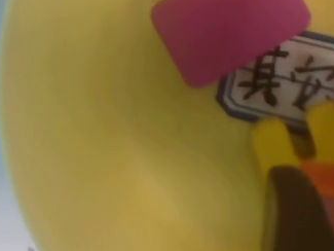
Operator: I want to know how far the yellow bowl at (x=96, y=151) is from the pink rounded square at (x=230, y=12). Round it. Spell it out.
Robot: five centimetres
Operator: Please report the distance between the lens and the pink rounded square at (x=230, y=12). Round it. Spell it out.
Robot: fourteen centimetres
Operator: How far from the camera would you say pixel (x=182, y=50) is? Round it. Spell it out.
Robot: fifteen centimetres
Operator: Estimate how far from the lens the yellow bowl at (x=96, y=151) is. Round it. Spell it out.
Robot: fifteen centimetres
Operator: Distance of pixel (x=134, y=77) from the lens? Round it. Spell it out.
Robot: sixteen centimetres
Operator: Tell me how far into the scene pixel (x=328, y=6) sits, measured from the camera. Round it. Spell it out.
Robot: fifteen centimetres
Operator: please estimate depth for pixel (x=189, y=47)
Round it. Spell it out.
Robot: fifteen centimetres
Operator: camera to pixel (x=176, y=54) distance pls
Round it. Spell it out.
Robot: fifteen centimetres
